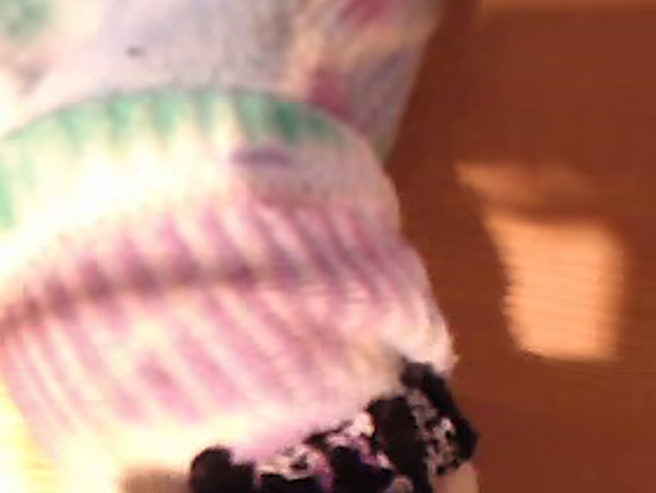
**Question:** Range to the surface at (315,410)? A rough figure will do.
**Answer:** 4in

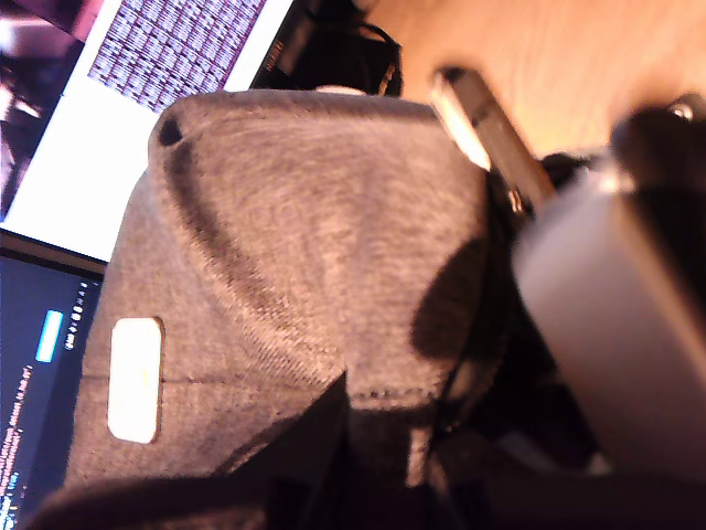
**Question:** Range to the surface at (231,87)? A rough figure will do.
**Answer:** 20in

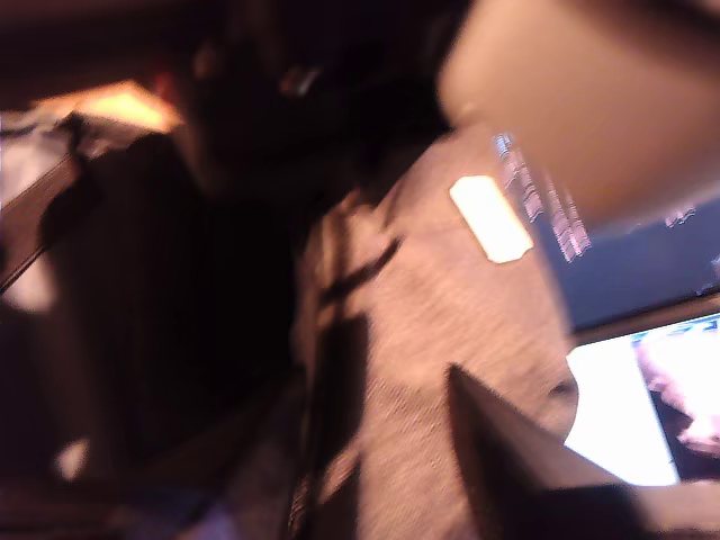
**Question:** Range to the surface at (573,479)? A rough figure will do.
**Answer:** 3in

